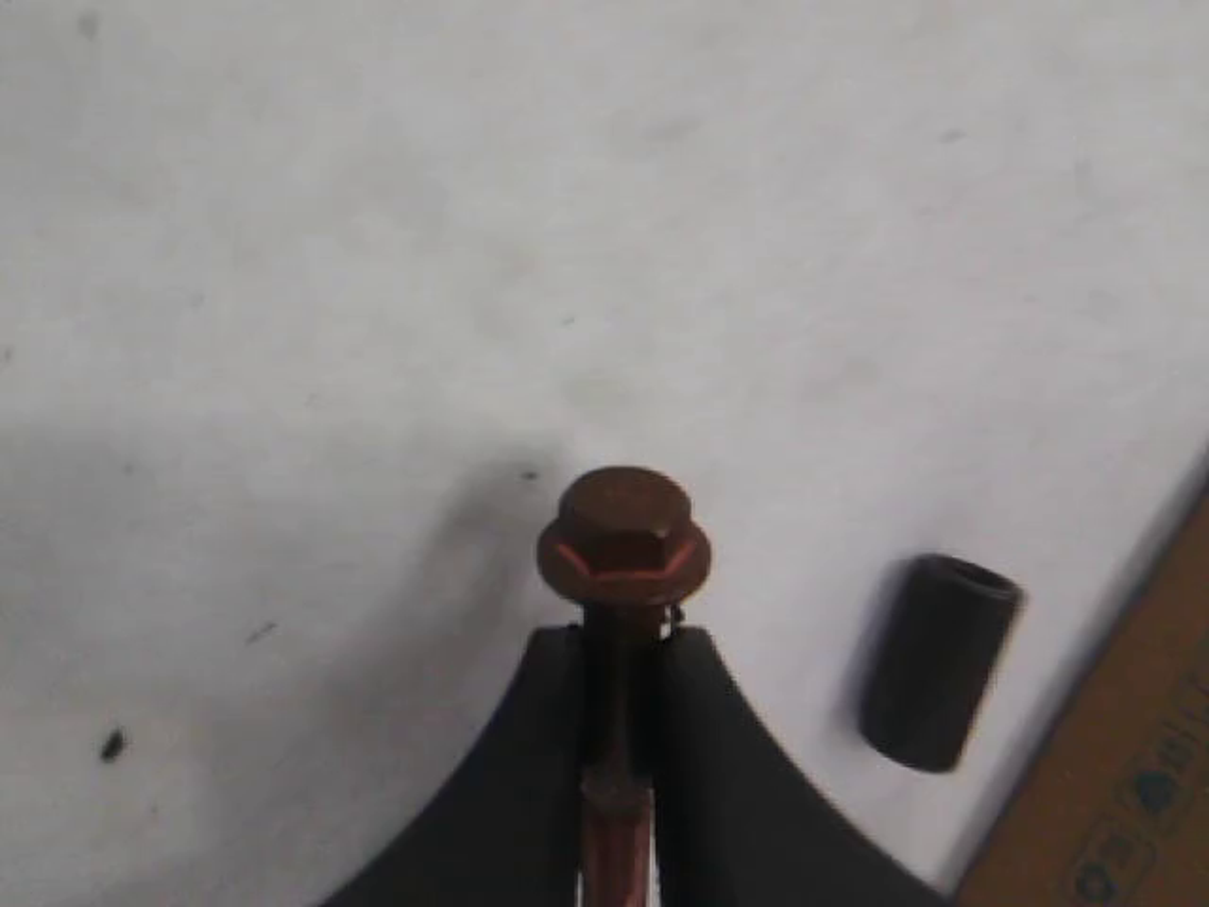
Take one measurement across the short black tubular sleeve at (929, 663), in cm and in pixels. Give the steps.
Physical span ≈ 3.9 cm
Endpoints: (890, 760), (971, 563)
Apparent span = √((971 - 890)² + (760 - 563)²) = 213 px
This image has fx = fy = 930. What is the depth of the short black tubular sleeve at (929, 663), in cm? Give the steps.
Distance = focal length · physical span / apparent span = 930 · 3.9 / 213 = 17.0 cm
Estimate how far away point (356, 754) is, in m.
0.14
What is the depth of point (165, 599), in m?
0.12
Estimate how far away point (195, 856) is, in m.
0.14
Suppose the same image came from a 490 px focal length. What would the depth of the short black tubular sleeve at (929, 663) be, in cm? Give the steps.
Distance = focal length · physical span / apparent span = 490 · 3.9 / 213 = 9.0 cm
